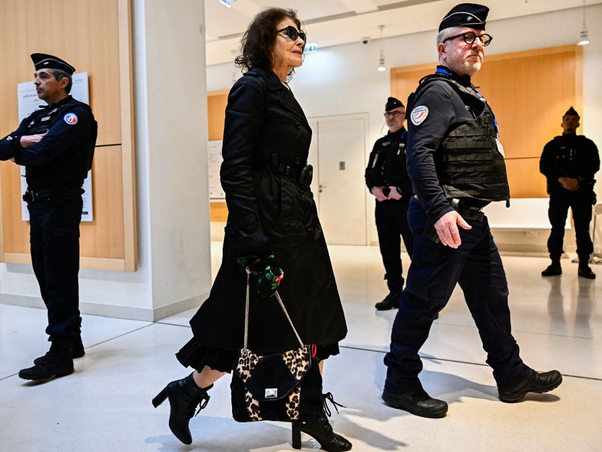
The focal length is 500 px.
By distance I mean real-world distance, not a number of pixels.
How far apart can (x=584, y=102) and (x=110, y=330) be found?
680 cm

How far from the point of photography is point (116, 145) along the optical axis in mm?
3901

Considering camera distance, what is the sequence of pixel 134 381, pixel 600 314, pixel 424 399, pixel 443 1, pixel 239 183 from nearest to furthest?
pixel 239 183 < pixel 424 399 < pixel 134 381 < pixel 600 314 < pixel 443 1

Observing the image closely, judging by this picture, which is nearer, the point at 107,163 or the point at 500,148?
the point at 500,148

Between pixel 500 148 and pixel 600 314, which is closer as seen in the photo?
pixel 500 148

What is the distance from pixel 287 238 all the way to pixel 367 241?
7.31m

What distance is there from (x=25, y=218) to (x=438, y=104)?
372 cm

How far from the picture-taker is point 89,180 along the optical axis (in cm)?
406

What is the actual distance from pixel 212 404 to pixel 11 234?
3.11 metres

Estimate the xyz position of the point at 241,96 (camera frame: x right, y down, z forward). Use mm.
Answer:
(-182, -398, 1548)

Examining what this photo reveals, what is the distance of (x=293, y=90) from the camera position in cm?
914

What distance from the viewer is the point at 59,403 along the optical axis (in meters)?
2.33

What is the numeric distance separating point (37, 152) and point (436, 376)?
2.37 m

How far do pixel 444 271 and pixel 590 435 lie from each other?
0.82 m

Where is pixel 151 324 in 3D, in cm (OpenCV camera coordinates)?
(-111, 73, 377)

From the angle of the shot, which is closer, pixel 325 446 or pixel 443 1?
pixel 325 446

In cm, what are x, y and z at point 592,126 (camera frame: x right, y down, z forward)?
(411, -139, 691)

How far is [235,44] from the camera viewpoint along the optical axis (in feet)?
29.0

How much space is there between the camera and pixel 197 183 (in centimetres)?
431

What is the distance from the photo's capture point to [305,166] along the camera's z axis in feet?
5.70

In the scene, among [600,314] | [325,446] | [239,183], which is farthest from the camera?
[600,314]

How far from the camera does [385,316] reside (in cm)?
385

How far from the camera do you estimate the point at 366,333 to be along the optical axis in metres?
3.41
